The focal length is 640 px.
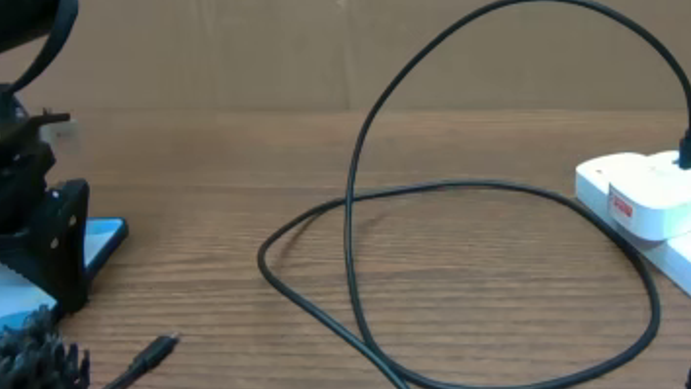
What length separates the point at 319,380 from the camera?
35.0cm

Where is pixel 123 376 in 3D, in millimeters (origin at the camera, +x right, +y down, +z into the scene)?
(-118, 97, 365)

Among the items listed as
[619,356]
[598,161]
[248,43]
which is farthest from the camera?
[248,43]

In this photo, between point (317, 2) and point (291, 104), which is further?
point (291, 104)

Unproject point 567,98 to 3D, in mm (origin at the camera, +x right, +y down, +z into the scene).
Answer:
(217, -93, 599)

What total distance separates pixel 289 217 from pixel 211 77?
25.8 cm

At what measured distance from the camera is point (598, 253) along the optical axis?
41.0cm

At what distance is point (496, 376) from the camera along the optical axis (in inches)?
13.23

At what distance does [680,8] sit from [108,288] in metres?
0.519

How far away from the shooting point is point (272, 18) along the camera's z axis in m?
0.633

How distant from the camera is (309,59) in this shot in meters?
0.645

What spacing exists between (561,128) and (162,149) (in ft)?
1.245

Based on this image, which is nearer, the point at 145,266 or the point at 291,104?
the point at 145,266

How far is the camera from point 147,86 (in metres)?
0.708

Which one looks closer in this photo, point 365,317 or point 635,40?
point 365,317

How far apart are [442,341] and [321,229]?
0.473 ft

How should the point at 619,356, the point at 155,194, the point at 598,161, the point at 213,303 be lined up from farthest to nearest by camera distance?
the point at 155,194 → the point at 598,161 → the point at 213,303 → the point at 619,356

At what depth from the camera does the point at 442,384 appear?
335 millimetres

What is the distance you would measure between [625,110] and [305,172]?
0.313 metres

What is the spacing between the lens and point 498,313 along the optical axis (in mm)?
376

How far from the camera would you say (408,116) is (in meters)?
0.634

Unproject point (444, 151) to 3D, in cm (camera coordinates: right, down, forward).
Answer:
(8.8, -3.9, 55.7)

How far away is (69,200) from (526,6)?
16.28 inches
